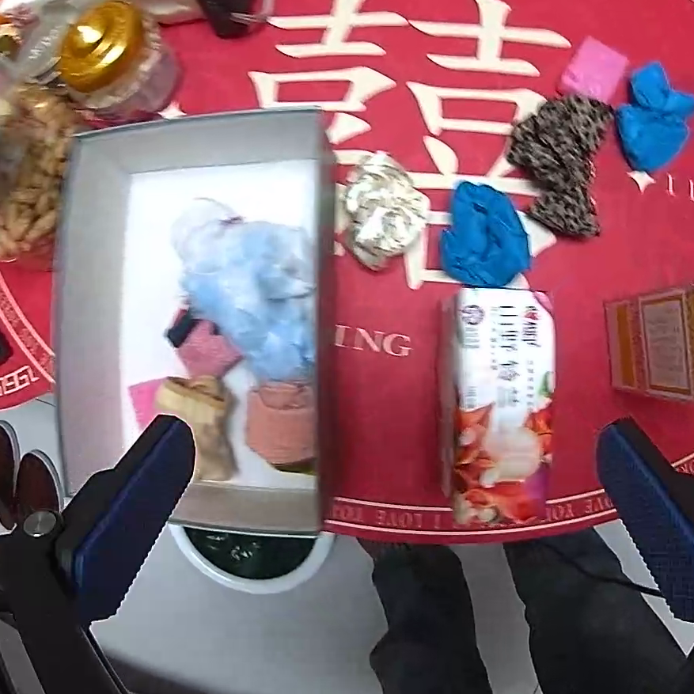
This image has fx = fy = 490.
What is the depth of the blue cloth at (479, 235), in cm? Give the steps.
True span ≈ 6.4 cm
Opposite edges: (446, 227), (530, 249)
Span in the image = √((530 − 446)² + (249 − 227)²) = 87 px
Depth = focal length × true span ÷ span in the image = 490 × 6.4 ÷ 87 = 36.0 cm
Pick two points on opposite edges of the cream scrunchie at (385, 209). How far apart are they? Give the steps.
True span ≈ 6.8 cm
Opposite edges: (347, 181), (412, 245)
Span in the image = √((412 − 347)² + (245 − 181)²) = 91 px
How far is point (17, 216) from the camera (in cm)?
30.8
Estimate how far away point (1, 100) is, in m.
0.246
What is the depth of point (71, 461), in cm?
29.0
